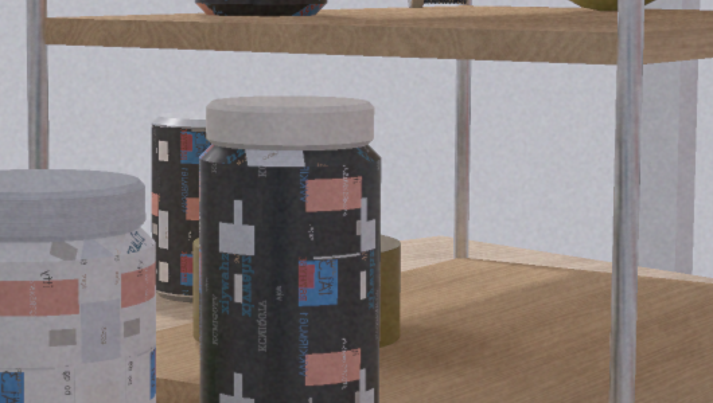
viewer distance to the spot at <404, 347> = 95.0 cm
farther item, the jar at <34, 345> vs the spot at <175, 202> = The spot at <175, 202>
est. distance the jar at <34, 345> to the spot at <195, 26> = 30.5 cm
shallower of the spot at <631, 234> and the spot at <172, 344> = The spot at <631, 234>
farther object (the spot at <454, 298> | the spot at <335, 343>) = The spot at <454, 298>
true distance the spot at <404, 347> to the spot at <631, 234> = 23.9 cm
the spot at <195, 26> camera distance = 84.3 cm
